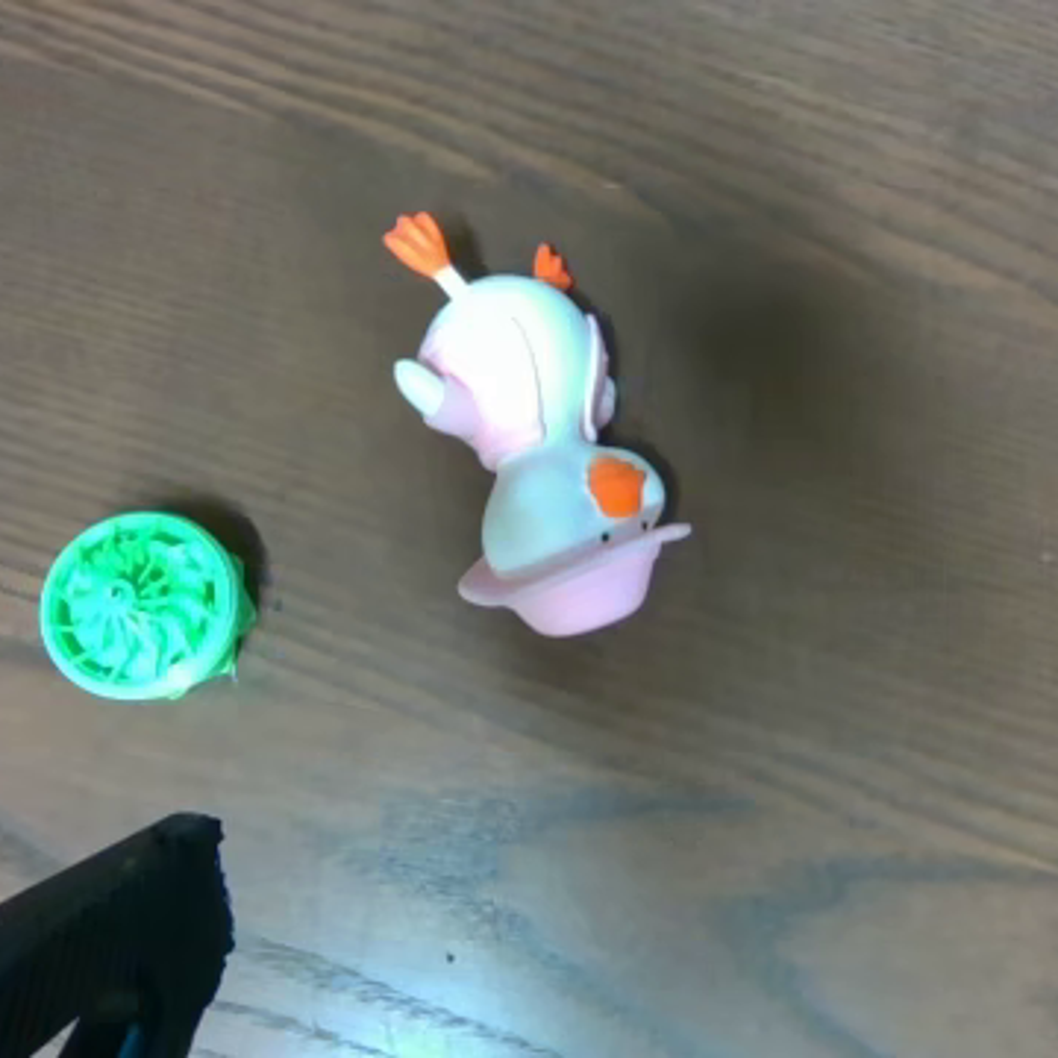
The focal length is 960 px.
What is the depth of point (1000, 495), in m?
0.320
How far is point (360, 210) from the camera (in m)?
0.320
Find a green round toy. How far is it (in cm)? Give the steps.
Position in the image: (148, 615)
Edge pixels: (105, 520), (181, 692)
Size in the image = sqrt((181 - 105)^2 + (692 - 520)^2) = 188 px
Real size: about 5.2 cm
Depth = focal length * real size / size in the image = 960 * 5.2 / 188 = 26.6 cm
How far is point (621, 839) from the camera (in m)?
0.283
